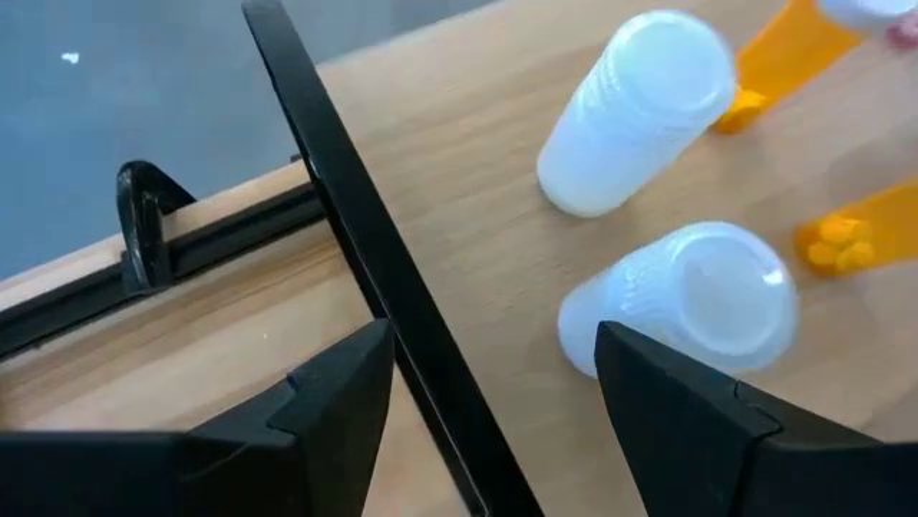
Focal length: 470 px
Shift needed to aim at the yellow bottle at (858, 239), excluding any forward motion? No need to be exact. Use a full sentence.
You point straight at the yellow bottle at (858, 239) after moving 119 millimeters right and 11 millimeters up.

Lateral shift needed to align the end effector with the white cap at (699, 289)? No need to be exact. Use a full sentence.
The lateral offset of the white cap at (699, 289) from the gripper fingertips is 39 millimeters right.

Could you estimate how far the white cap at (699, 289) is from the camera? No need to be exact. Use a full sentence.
The z-distance from the camera to the white cap at (699, 289) is 96 millimeters.

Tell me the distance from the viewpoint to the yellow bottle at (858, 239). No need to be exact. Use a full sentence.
Looking through the camera, the yellow bottle at (858, 239) is about 150 millimeters away.

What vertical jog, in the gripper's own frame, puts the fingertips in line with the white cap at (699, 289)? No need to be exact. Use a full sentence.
Aligning the fingers with the white cap at (699, 289), as seen in the wrist camera, takes a vertical move of 17 millimeters up.

